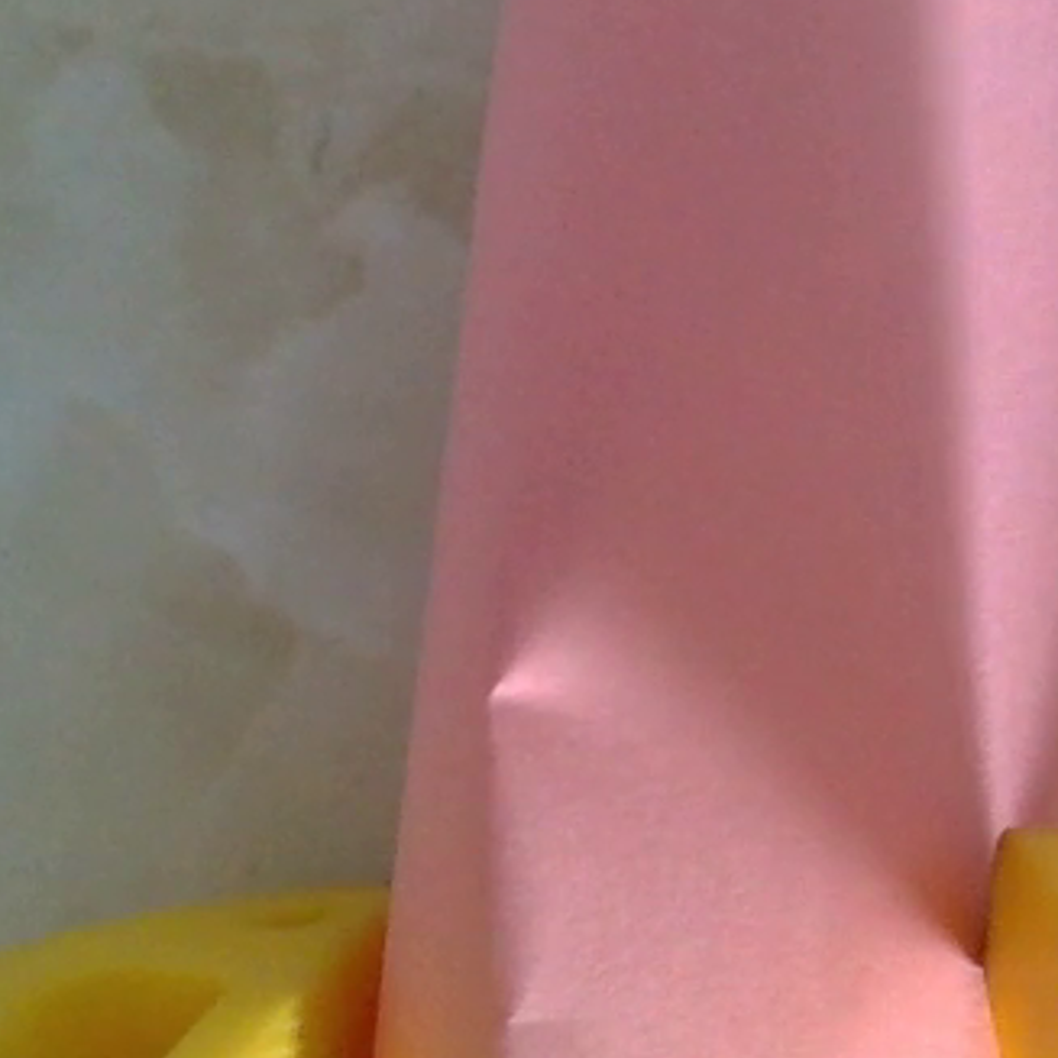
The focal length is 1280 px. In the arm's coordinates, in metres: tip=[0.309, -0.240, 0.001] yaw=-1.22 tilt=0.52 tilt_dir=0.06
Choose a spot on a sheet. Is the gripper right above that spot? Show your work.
Sheet: pixel (1043, 286)
Spot straight below the gripper: (708, 889)
Gap right in the image ~ 0.022 m
Gap up in the image ~ 0.044 m
Image right, in the arm's axes = (cos(yaw), sin(yaw)) = (cos(-1.22), sin(-1.22)) = (0.344, -0.939)
Image up, in the arm's axes = (-sin(yaw), cos(yaw)) = (0.939, 0.344)
Move = gap right * image right + gap up * image up = 0.022 * (0.344, -0.939) + 0.044 * (0.939, 0.344) = (0.049, -0.006) m
Goal = tip + move = (0.309, -0.240) + (0.049, -0.006) = (0.358, -0.246) m
Distance to move = sqrt(0.049**2 + (-0.006)**2) = 0.049 m
Lined up (within 0.02 m)? 0.049 >= 0.02, so no
